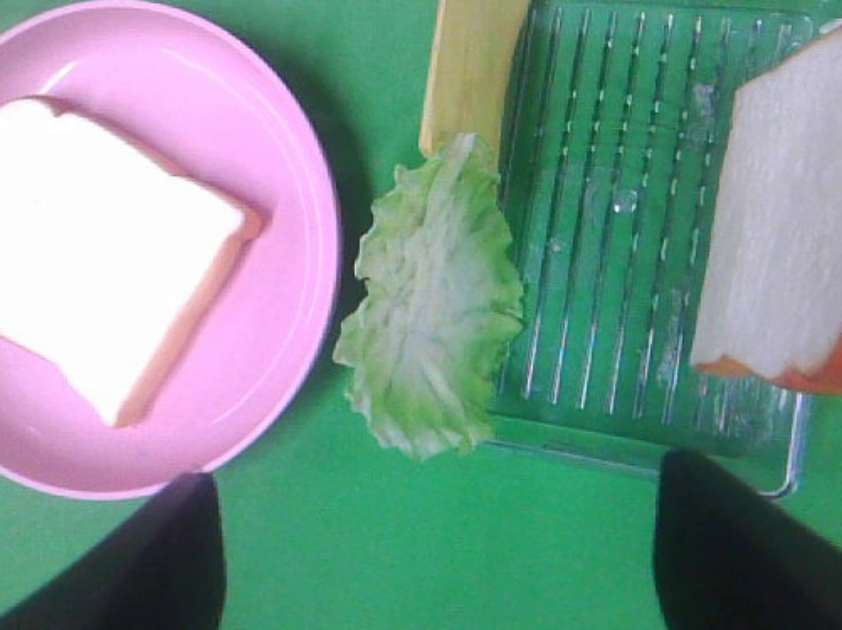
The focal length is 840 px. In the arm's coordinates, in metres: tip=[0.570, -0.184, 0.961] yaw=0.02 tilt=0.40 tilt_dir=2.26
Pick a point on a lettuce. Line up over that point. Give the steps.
Lettuce: pixel (426, 343)
Going straight down, the gripper lands at: (549, 352)
Gap right in the image: about -0.037 m
Gap up in the image: about 0.008 m
Image right, in the arm's axes = (cos(yaw), sin(yaw)) = (cos(0.02), sin(0.02)) = (1.000, 0.020)
Image up, in the arm's axes = (-sin(yaw), cos(yaw)) = (-0.020, 1.000)
Move = gap right * image right + gap up * image up = -0.037 * (1.000, 0.020) + 0.008 * (-0.020, 1.000) = (-0.037, 0.007) m
Goal = tip + move = (0.570, -0.184) + (-0.037, 0.007) = (0.533, -0.177) m
Length of the move = sqrt((-0.037)^2 + 0.007^2) = 0.038 m
Lined up already (within 0.02 m)? 0.038 >= 0.02, so no
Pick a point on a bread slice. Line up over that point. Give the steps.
Bread slice: pixel (93, 254)
Going straight down, the gripper lands at: (549, 352)
Gap right in the image: about -0.189 m
Gap up in the image: about 0.037 m
Image right, in the arm's axes = (cos(yaw), sin(yaw)) = (cos(0.02), sin(0.02)) = (1.000, 0.020)
Image up, in the arm's axes = (-sin(yaw), cos(yaw)) = (-0.020, 1.000)
Move = gap right * image right + gap up * image up = -0.189 * (1.000, 0.020) + 0.037 * (-0.020, 1.000) = (-0.190, 0.033) m
Goal = tip + move = (0.570, -0.184) + (-0.190, 0.033) = (0.380, -0.151) m
Length of the move = sqrt((-0.190)^2 + 0.033^2) = 0.193 m
Lined up already (within 0.02 m)? 0.193 >= 0.02, so no
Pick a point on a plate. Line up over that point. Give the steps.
Plate: pixel (148, 66)
Going straight down, the gripper lands at: (549, 352)
Gap right in the image: about -0.181 m
Gap up in the image: about 0.121 m
Image right, in the arm's axes = (cos(yaw), sin(yaw)) = (cos(0.02), sin(0.02)) = (1.000, 0.020)
Image up, in the arm's axes = (-sin(yaw), cos(yaw)) = (-0.020, 1.000)
Move = gap right * image right + gap up * image up = -0.181 * (1.000, 0.020) + 0.121 * (-0.020, 1.000) = (-0.183, 0.117) m
Goal = tip + move = (0.570, -0.184) + (-0.183, 0.117) = (0.387, -0.067) m
Length of the move = sqrt((-0.183)^2 + 0.117^2) = 0.217 m
Lined up already (within 0.02 m)? 0.217 >= 0.02, so no
